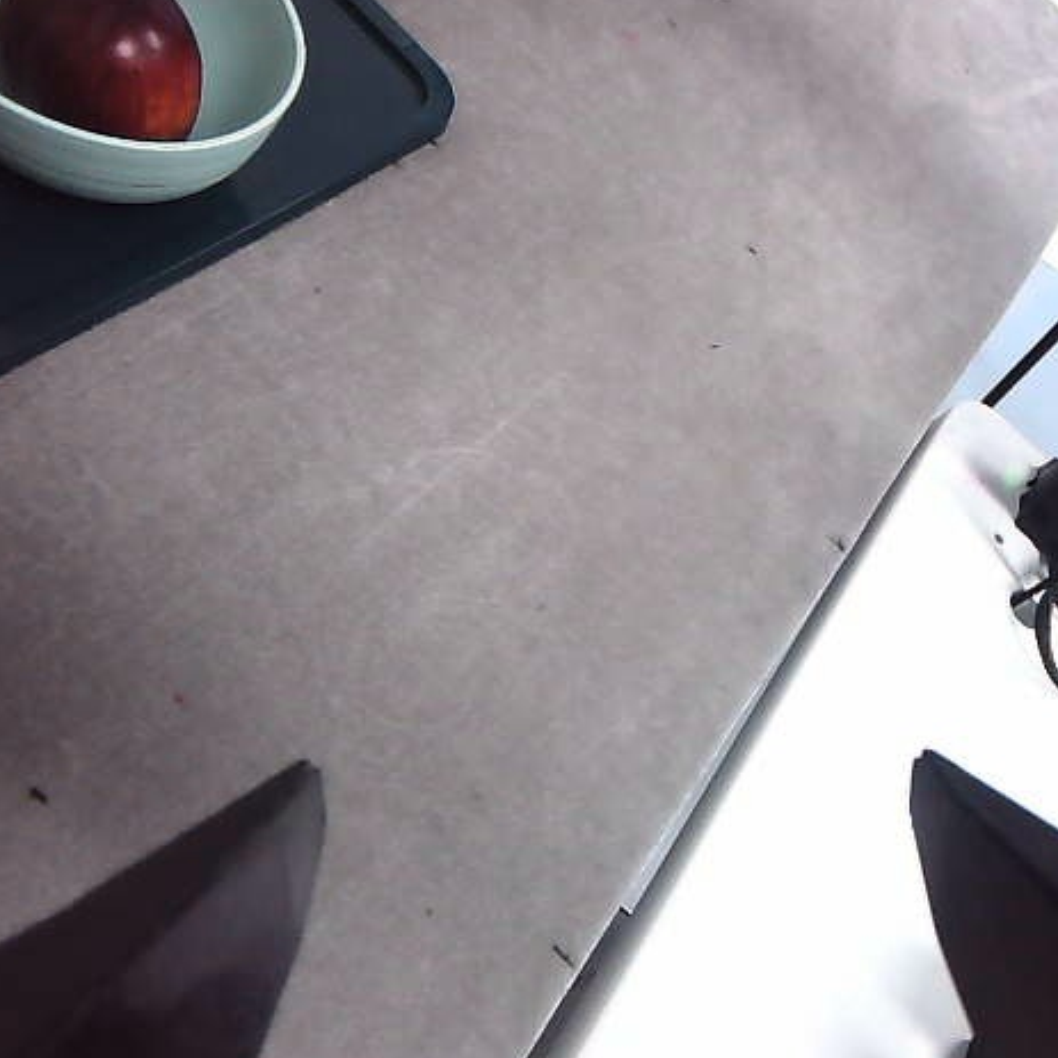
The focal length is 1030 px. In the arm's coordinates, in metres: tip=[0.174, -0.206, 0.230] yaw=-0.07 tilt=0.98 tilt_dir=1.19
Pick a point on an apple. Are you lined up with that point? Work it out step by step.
Apple: pixel (103, 60)
Spot straight below the gripper: (307, 1010)
Offset right in the image ≈ -0.114 m
Offset up in the image ≈ 0.253 m
Image right, in the arm's axes = (cos(yaw), sin(yaw)) = (cos(-0.07), sin(-0.07)) = (0.998, -0.070)
Image up, in the arm's axes = (-sin(yaw), cos(yaw)) = (0.070, 0.998)
Move = offset right × image right + offset up × image up = -0.114 × (0.998, -0.070) + 0.253 × (0.070, 0.998) = (-0.096, 0.260) m
New position = tip + move = (0.174, -0.206) + (-0.096, 0.260) = (0.078, 0.054) m
Length of the move = √((-0.096)² + 0.260²) = 0.277 m
Lined up (within 0.02 m)? 0.277 ≥ 0.02, so no
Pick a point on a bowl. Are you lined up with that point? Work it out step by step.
Bowl: pixel (250, 33)
Spot straight below the gripper: (307, 1010)
Offset right in the image ≈ -0.079 m
Offset up in the image ≈ 0.309 m
Image right, in the arm's axes = (cos(yaw), sin(yaw)) = (cos(-0.07), sin(-0.07)) = (0.998, -0.070)
Image up, in the arm's axes = (-sin(yaw), cos(yaw)) = (0.070, 0.998)
Move = offset right × image right + offset up × image up = -0.079 × (0.998, -0.070) + 0.309 × (0.070, 0.998) = (-0.057, 0.314) m
New position = tip + move = (0.174, -0.206) + (-0.057, 0.314) = (0.117, 0.108) m
Length of the move = √((-0.057)² + 0.314²) = 0.319 m
Lined up (within 0.02 m)? 0.319 ≥ 0.02, so no
